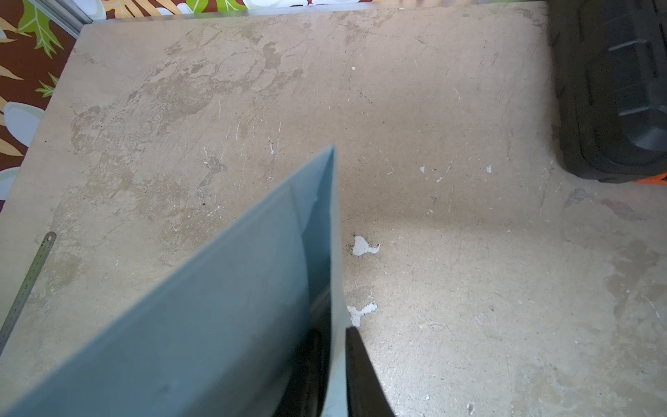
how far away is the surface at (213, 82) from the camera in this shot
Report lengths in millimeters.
359 mm
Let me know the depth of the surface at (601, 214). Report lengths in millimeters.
237 mm
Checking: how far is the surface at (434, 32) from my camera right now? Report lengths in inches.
12.6 in
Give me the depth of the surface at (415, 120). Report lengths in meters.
0.294 m
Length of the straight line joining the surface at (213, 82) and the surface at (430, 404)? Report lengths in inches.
18.5 in
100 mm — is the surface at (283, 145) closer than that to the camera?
no
